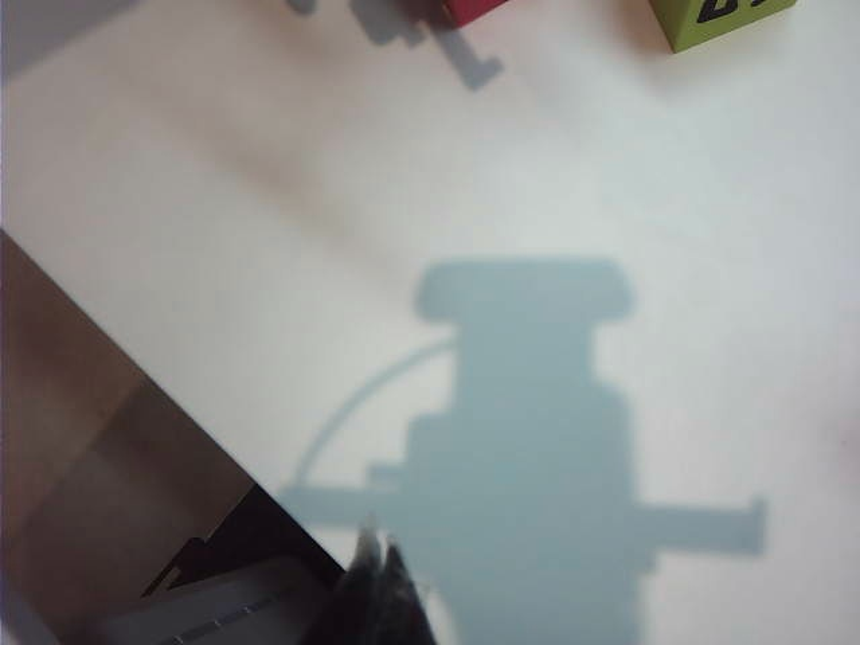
Q1. how far left-right is the lime-green block at x=691, y=23 relative to the hand
a) 10.4cm to the left
b) 10.4cm to the right
A1. b

Q2. Along the gripper's forward direction, how far do the fingertips have left to the lime-green block at x=691, y=23?
a) 20.6cm
b) 34.1cm
A2. a

Q3. In the image seen by the wrist camera, must the arm shift upward or downward to aim at the lime-green block at x=691, y=23?
a) up
b) down
A3. a

